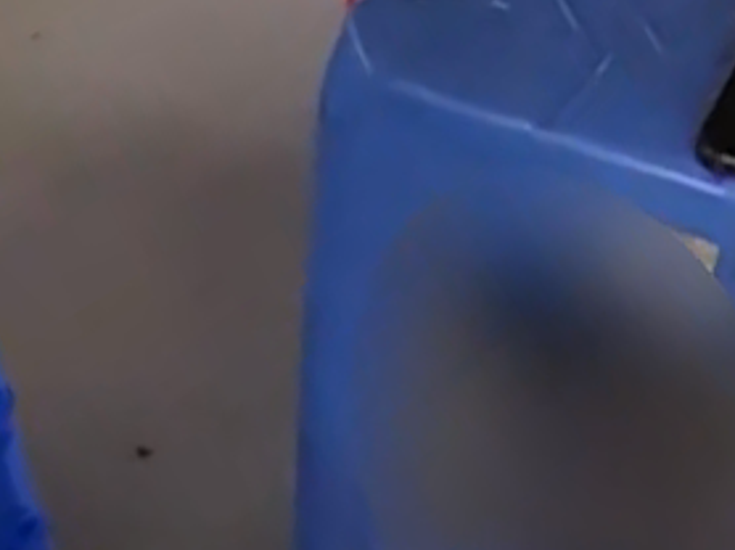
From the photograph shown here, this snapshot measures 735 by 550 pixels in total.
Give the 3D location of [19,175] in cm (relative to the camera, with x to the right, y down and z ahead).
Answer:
(-26.9, -7.7, 121.0)

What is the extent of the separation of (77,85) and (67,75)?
0.012m

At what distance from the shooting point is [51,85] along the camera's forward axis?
122.2cm

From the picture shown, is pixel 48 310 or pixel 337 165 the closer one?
pixel 337 165

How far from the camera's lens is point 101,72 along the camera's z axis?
1234 millimetres

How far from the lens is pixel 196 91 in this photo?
1240 millimetres

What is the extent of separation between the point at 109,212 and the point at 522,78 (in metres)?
0.701

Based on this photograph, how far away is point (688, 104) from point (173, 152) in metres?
0.738

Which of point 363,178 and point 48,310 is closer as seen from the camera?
point 363,178

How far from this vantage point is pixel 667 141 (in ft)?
1.743

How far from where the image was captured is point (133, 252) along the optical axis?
1.224m

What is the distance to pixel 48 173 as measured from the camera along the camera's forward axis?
1.218 m

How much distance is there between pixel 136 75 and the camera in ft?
4.065

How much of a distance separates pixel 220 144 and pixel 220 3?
110 mm

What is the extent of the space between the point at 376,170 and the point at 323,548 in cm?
26.6

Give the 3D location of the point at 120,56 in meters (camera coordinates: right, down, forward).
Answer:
(-0.195, -0.173, 1.233)

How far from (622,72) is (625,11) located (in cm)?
3.8

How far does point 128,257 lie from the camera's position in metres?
1.228

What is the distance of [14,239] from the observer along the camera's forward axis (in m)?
1.208

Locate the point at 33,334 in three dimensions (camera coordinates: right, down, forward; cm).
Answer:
(-26.5, 4.7, 123.9)
